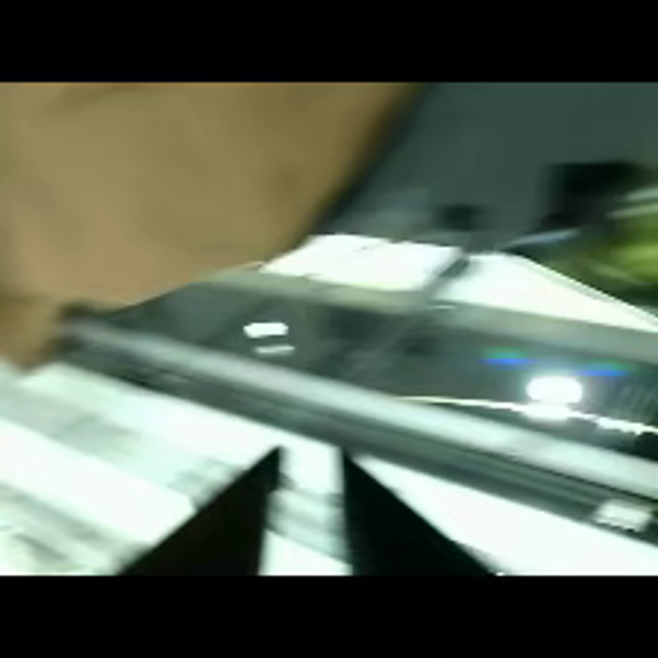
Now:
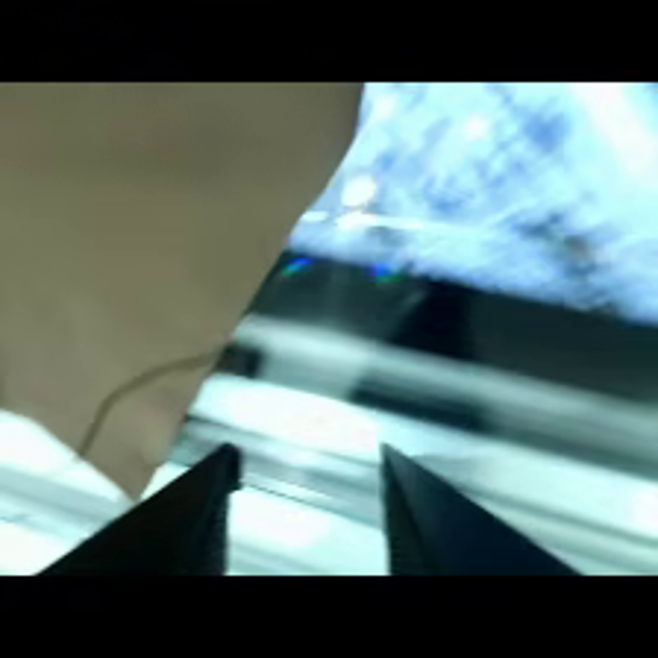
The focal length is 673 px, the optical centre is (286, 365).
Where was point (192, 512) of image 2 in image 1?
on the gripper
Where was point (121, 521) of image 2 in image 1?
on the gripper
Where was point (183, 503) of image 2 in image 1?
on the gripper
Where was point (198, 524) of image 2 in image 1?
on the gripper
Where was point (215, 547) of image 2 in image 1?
on the gripper
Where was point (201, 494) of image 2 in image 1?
on the gripper
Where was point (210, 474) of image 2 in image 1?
on the gripper
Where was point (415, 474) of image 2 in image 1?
on the gripper
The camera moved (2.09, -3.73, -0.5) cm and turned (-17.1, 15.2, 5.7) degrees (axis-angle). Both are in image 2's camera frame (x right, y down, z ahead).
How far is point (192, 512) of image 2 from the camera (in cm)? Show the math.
Match in image 1: it moves with the camera, so can't triangulate
Estimated depth ~ 12.6 cm
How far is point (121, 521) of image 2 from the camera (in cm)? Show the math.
Match in image 1: it moves with the camera, so can't triangulate
Estimated depth ~ 12.1 cm
